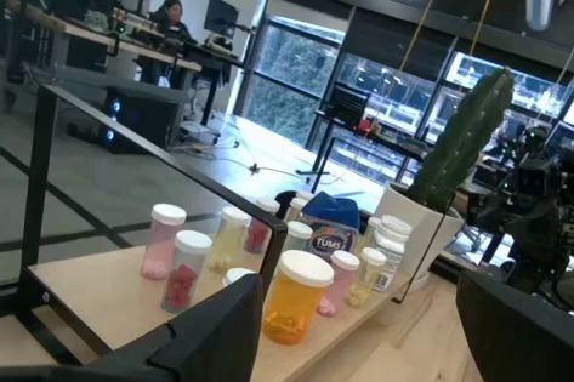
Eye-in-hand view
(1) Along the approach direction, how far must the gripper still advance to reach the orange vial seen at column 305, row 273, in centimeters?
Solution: ~17.2 cm
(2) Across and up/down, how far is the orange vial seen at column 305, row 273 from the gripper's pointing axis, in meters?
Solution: 0.025 m left; 0.083 m down
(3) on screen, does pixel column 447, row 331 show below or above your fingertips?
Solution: below
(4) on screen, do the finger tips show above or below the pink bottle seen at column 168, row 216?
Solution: below
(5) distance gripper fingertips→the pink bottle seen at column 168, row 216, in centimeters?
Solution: ~25.0 cm
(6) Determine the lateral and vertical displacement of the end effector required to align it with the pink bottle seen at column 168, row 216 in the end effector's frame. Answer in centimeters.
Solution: 13.7 cm left; 4.9 cm down
